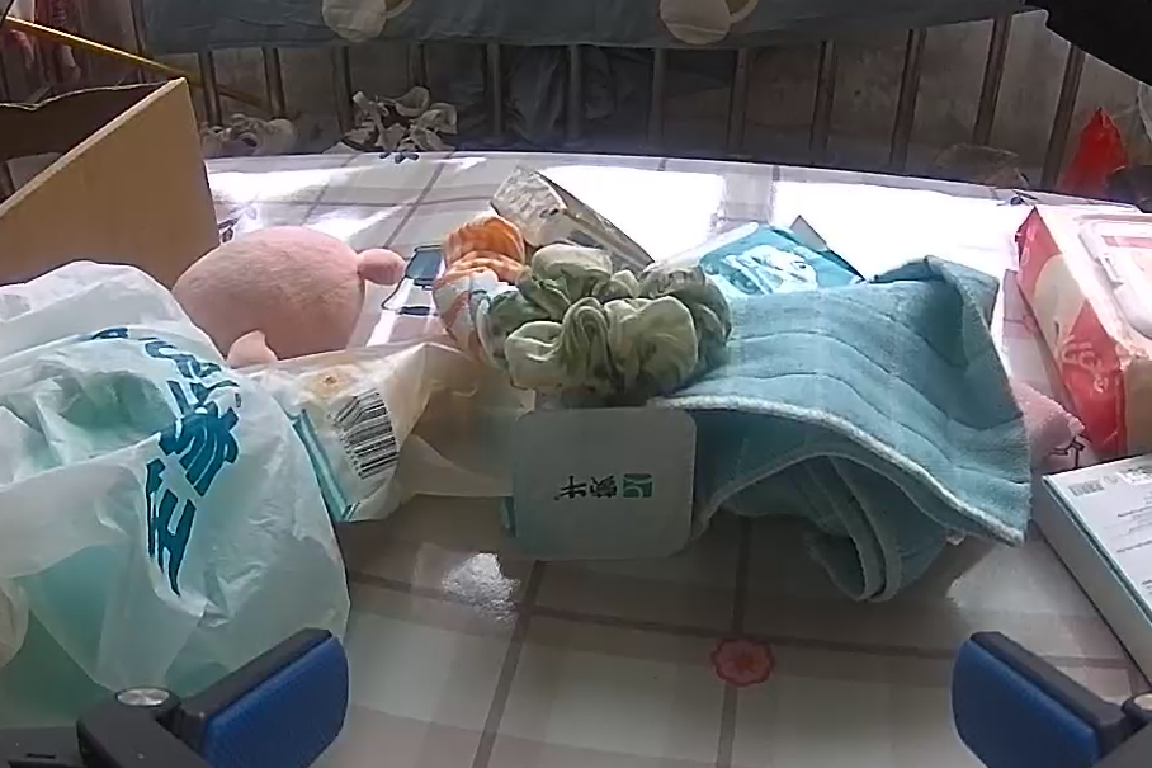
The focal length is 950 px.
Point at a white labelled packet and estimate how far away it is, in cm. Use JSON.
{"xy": [603, 484], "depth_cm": 33.1}
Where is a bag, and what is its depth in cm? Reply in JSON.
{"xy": [89, 484], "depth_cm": 19.1}
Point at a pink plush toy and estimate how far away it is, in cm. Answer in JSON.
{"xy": [279, 287], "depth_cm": 37.6}
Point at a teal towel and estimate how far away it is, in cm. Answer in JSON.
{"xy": [876, 420], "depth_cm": 31.4}
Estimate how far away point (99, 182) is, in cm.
42.8
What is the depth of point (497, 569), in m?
0.343
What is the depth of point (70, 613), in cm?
19.0
